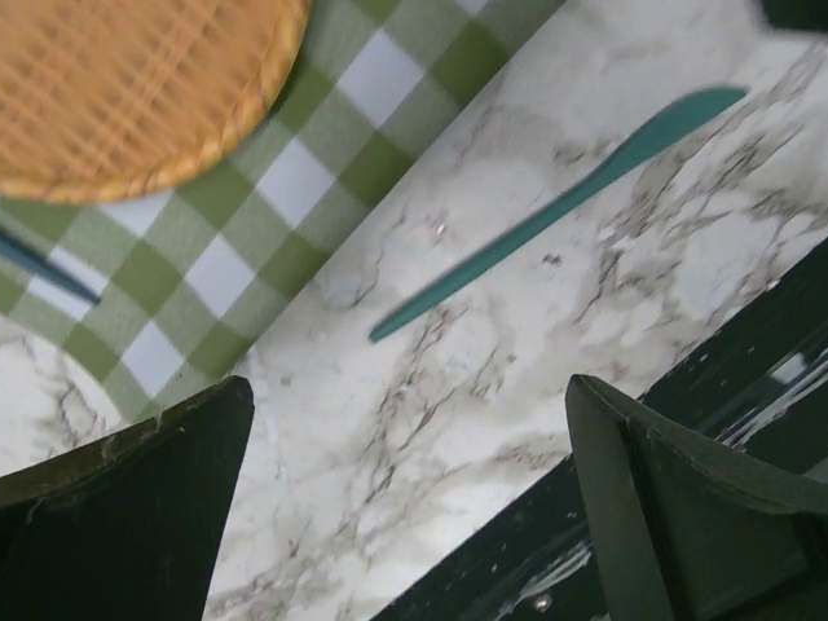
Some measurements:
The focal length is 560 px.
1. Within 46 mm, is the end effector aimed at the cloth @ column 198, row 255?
Nope.
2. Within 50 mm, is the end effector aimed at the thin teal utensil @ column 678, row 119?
Nope.
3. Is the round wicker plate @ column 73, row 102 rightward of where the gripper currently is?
Nope.
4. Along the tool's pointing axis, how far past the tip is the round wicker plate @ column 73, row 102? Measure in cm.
~10.1 cm.
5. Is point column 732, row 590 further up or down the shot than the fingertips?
Down.
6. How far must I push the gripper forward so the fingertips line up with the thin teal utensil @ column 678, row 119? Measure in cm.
~12.8 cm.
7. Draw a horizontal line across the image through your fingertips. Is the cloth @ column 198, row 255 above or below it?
Above.
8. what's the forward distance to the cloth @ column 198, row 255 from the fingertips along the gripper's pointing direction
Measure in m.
~0.086 m.
